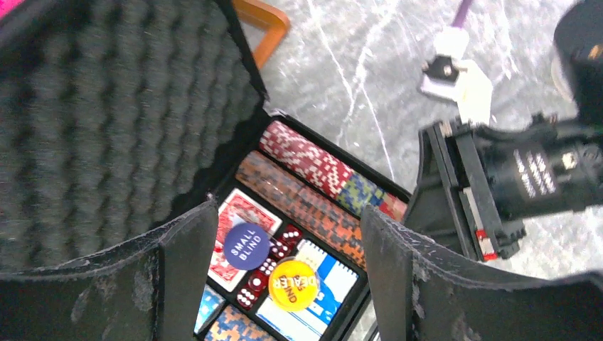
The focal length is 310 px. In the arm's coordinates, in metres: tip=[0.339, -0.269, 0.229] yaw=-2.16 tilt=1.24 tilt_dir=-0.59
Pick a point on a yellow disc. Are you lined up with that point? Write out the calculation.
Yellow disc: at (295, 283)
Going straight down, the gripper lands at: (290, 249)
Offset right in the image ~ 0.005 m
Offset up in the image ~ -0.035 m
Image right, in the arm's axes = (cos(yaw), sin(yaw)) = (cos(-2.16), sin(-2.16)) = (-0.556, -0.831)
Image up, in the arm's axes = (-sin(yaw), cos(yaw)) = (0.831, -0.556)
Move = offset right * image right + offset up * image up = 0.005 * (-0.556, -0.831) + (-0.035) * (0.831, -0.556) = (-0.032, 0.015) m
Goal = tip + move = (0.339, -0.269) + (-0.032, 0.015) = (0.307, -0.254) m
Distance to move = sqrt((-0.032)**2 + 0.015**2) = 0.035 m
Lined up (within 0.02 m)? 0.035 >= 0.02, so no
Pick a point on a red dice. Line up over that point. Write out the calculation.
Red dice: at (276, 249)
Going straight down, the gripper lands at: (290, 249)
Offset right in the image ~ -0.014 m
Offset up in the image ~ 0.000 m
Image right, in the arm's axes = (cos(yaw), sin(yaw)) = (cos(-2.16), sin(-2.16)) = (-0.556, -0.831)
Image up, in the arm's axes = (-sin(yaw), cos(yaw)) = (0.831, -0.556)
Move = offset right * image right + offset up * image up = -0.014 * (-0.556, -0.831) + 0.000 * (0.831, -0.556) = (0.008, 0.012) m
Goal = tip + move = (0.339, -0.269) + (0.008, 0.012) = (0.347, -0.257) m
Distance to move = sqrt(0.008**2 + 0.012**2) = 0.014 m
Lined up already (within 0.02 m)? 0.014 < 0.02, so yes
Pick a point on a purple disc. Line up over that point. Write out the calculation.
Purple disc: at (247, 246)
Going straight down, the gripper lands at: (290, 249)
Offset right in the image ~ -0.045 m
Offset up in the image ~ 0.001 m
Image right, in the arm's axes = (cos(yaw), sin(yaw)) = (cos(-2.16), sin(-2.16)) = (-0.556, -0.831)
Image up, in the arm's axes = (-sin(yaw), cos(yaw)) = (0.831, -0.556)
Move = offset right * image right + offset up * image up = -0.045 * (-0.556, -0.831) + 0.001 * (0.831, -0.556) = (0.026, 0.037) m
Goal = tip + move = (0.339, -0.269) + (0.026, 0.037) = (0.365, -0.232) m
Distance to move = sqrt(0.026**2 + 0.037**2) = 0.045 m
Lined up already (within 0.02 m)? 0.045 >= 0.02, so no
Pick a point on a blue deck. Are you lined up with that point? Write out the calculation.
Blue deck: at (330, 288)
Going straight down, the gripper lands at: (290, 249)
Offset right in the image ~ 0.041 m
Offset up in the image ~ -0.038 m
Image right, in the arm's axes = (cos(yaw), sin(yaw)) = (cos(-2.16), sin(-2.16)) = (-0.556, -0.831)
Image up, in the arm's axes = (-sin(yaw), cos(yaw)) = (0.831, -0.556)
Move = offset right * image right + offset up * image up = 0.041 * (-0.556, -0.831) + (-0.038) * (0.831, -0.556) = (-0.054, -0.013) m
Goal = tip + move = (0.339, -0.269) + (-0.054, -0.013) = (0.285, -0.282) m
Distance to move = sqrt((-0.054)**2 + (-0.013)**2) = 0.056 m
Lined up (within 0.02 m)? 0.056 >= 0.02, so no
